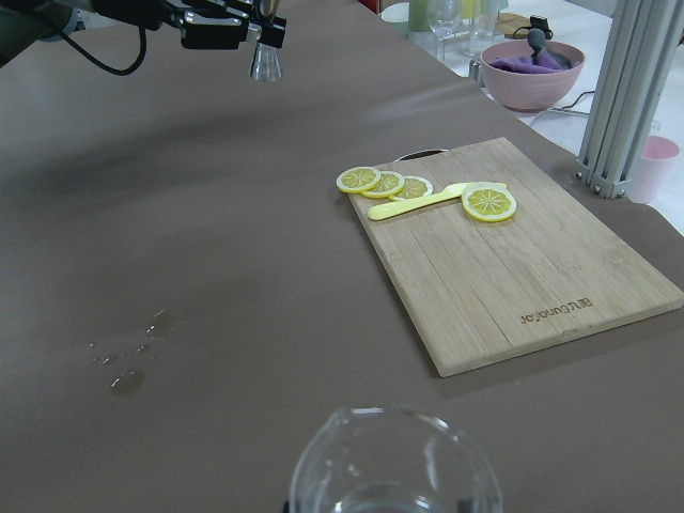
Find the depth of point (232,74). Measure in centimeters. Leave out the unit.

101.7

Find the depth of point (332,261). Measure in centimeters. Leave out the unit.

54.8

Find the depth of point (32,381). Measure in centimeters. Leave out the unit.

45.6

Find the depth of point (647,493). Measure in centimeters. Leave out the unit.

33.7

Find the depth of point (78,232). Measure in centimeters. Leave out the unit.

63.2

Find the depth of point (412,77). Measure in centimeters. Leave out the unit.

92.0

